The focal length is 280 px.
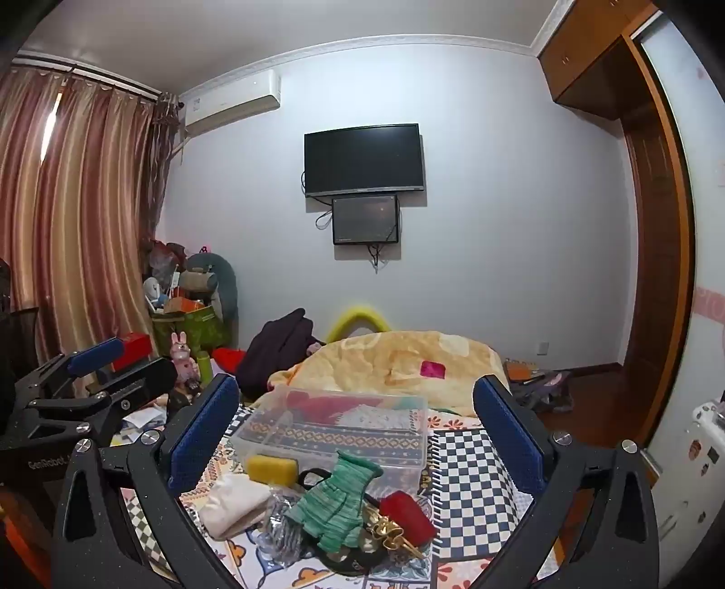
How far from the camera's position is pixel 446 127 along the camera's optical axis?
4.805ft

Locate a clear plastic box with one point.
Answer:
[340,428]

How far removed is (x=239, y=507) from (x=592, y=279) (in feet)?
7.267

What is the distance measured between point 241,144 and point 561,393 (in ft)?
8.873

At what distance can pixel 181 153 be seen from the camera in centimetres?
182.2

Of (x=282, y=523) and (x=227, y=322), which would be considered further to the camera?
(x=227, y=322)

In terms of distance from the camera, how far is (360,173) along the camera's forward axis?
155.8 centimetres

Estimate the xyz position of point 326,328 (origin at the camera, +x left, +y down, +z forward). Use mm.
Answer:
(182, 183, 1860)

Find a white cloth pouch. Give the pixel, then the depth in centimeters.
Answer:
[238,503], 24.8 centimeters

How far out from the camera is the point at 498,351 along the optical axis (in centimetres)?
167.7

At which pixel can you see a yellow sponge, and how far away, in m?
[271,470], 0.283 m

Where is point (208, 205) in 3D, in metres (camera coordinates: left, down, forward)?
(1.119, -0.727, 1.856)

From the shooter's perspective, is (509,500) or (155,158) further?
(155,158)

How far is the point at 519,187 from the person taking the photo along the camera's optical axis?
1450 mm

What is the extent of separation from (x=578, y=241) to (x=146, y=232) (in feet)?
10.472

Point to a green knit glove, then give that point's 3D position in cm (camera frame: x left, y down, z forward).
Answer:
(338, 501), at (1.6, 20.3, 23.1)

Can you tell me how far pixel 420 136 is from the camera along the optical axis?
1507 millimetres

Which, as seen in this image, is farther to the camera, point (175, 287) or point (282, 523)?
point (175, 287)

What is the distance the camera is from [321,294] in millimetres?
1822

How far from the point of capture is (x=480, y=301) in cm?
164.0

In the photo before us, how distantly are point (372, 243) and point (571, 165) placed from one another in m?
1.542
